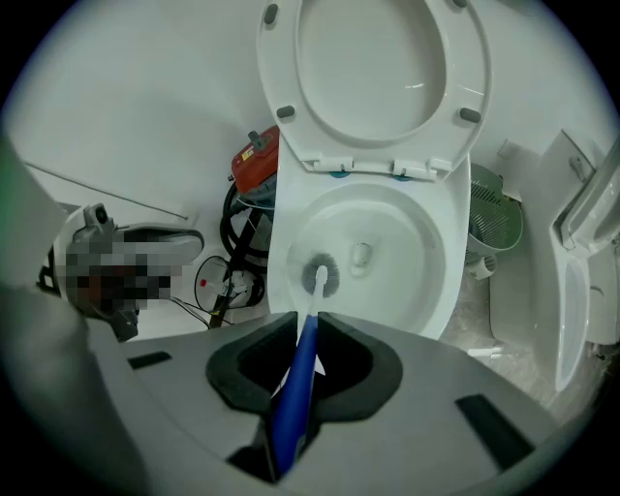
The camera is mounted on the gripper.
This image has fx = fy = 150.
I want the one farther from the camera, the surface at (410,246) or the surface at (394,135).
The surface at (410,246)
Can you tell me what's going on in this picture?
A gripper holds a blue-handled brush inside a white toilet with its lid and seat raised, with a green basket and other items around it.
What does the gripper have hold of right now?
A brush with a blue handle
How far does the surface at (211,200) lie from the point of view of this shot?
About 614 mm
The surface at (282,327) further away than the white toilet bowl seen at (437,252)? Answer yes or no.
No
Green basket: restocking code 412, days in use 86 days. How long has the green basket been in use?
86 days
